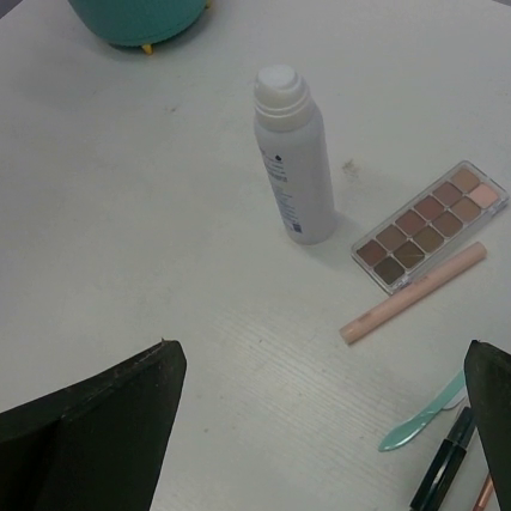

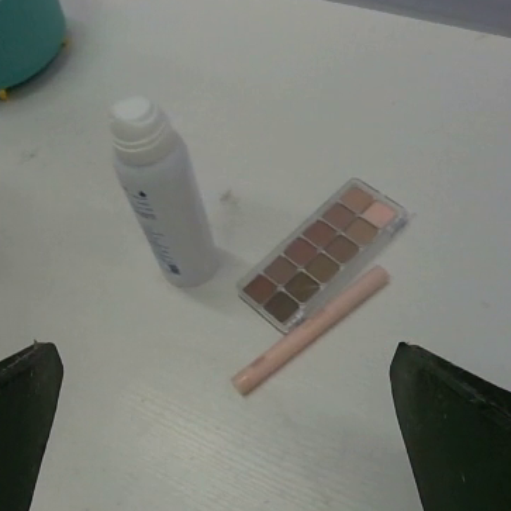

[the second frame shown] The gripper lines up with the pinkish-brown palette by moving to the right.
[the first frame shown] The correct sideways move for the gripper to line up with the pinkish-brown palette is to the right.
